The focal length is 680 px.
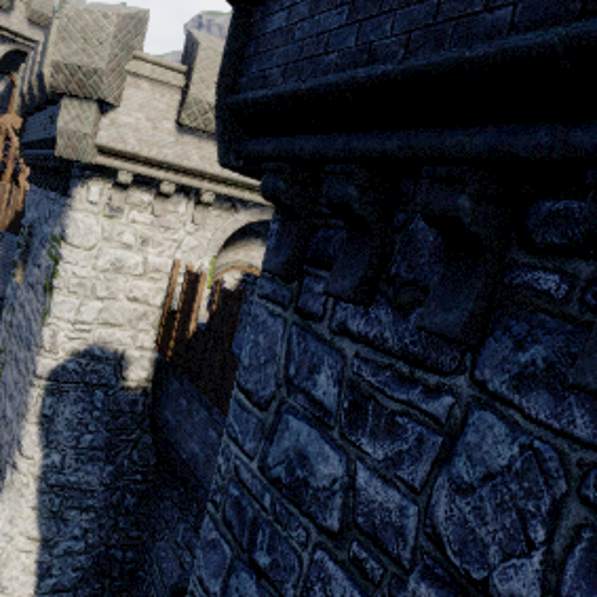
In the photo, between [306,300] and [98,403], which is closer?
[306,300]

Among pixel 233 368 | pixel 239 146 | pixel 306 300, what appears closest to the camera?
pixel 306 300

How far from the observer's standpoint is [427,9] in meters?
3.40

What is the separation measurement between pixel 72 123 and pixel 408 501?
1266 centimetres

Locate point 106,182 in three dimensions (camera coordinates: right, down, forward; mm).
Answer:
(-4347, -2640, 14969)

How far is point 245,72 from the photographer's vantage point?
5478 millimetres

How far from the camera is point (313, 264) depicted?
5010mm

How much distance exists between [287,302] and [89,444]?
39.4 ft

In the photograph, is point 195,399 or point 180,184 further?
point 180,184

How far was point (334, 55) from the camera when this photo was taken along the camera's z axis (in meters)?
4.19

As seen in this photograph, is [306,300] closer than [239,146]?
Yes

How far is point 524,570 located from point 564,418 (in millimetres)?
686

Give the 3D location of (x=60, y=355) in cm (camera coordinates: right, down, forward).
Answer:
(-543, 126, 1526)

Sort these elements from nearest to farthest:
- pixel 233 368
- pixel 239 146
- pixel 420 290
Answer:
pixel 420 290 → pixel 239 146 → pixel 233 368

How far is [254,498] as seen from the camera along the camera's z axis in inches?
207

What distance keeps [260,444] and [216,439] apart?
307 inches

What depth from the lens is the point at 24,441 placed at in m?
15.5

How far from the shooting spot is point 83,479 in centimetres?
1578

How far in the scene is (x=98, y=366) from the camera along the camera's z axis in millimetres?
15705

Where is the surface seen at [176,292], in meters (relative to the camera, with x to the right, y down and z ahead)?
(-2.98, -0.19, 16.22)

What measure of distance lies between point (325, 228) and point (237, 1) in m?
2.18

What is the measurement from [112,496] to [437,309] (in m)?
14.8

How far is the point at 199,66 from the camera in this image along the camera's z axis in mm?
14405
